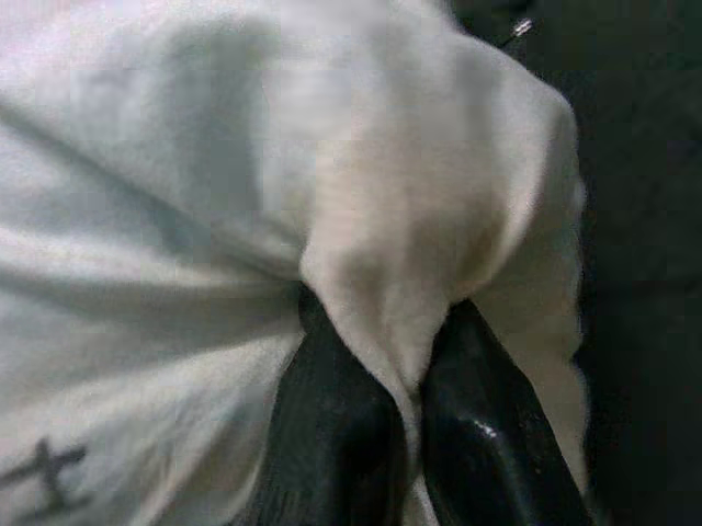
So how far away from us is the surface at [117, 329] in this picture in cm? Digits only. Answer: 8.2
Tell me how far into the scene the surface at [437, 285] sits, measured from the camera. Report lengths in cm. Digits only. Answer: 6.4
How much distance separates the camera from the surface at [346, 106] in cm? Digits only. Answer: 6.7
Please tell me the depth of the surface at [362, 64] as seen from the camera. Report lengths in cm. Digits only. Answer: 7.1
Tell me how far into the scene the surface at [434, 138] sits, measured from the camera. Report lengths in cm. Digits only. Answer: 6.8
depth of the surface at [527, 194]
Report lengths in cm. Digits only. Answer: 7.2
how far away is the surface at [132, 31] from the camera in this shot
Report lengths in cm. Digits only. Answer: 7.2
